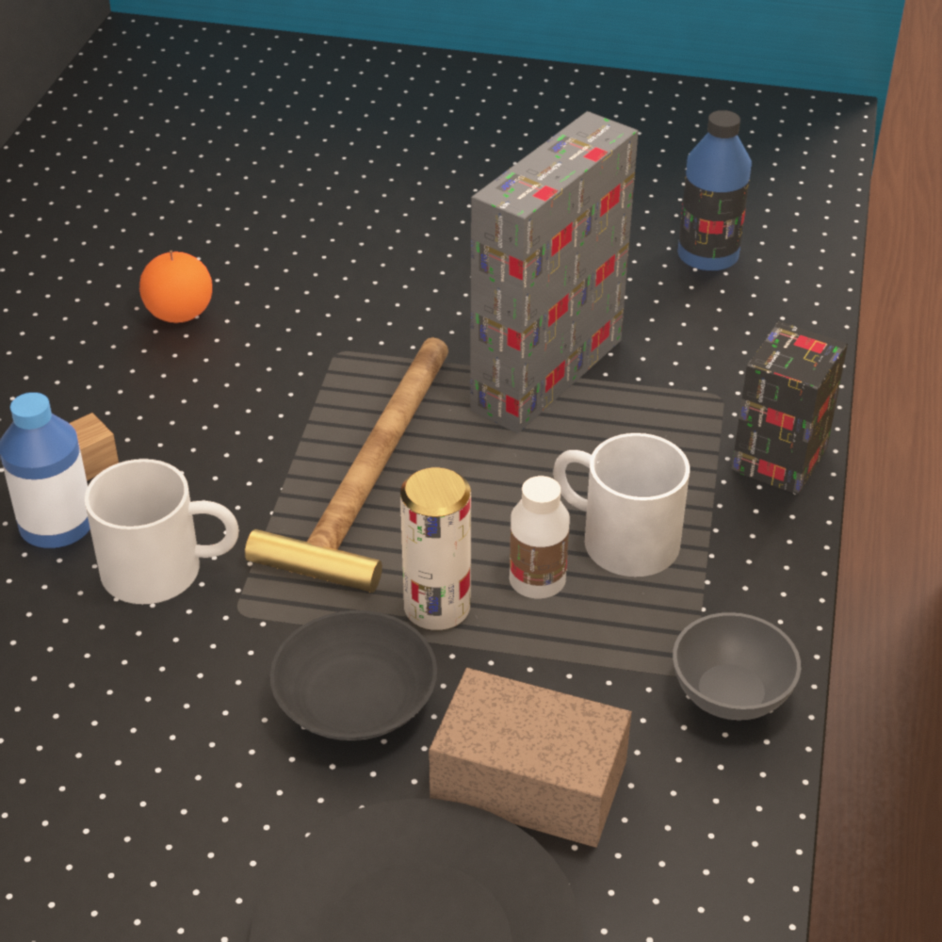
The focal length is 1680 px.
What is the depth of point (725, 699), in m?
1.277
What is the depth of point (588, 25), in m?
1.972
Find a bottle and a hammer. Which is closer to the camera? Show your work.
Bottle: pixel (715, 196), depth ≈ 163.7 cm
Hammer: pixel (352, 492), depth ≈ 141.6 cm
Compare the depths: 141.6 < 163.7
Answer: hammer
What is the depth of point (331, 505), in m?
1.406
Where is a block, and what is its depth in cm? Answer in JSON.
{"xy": [95, 445], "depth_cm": 144.6}
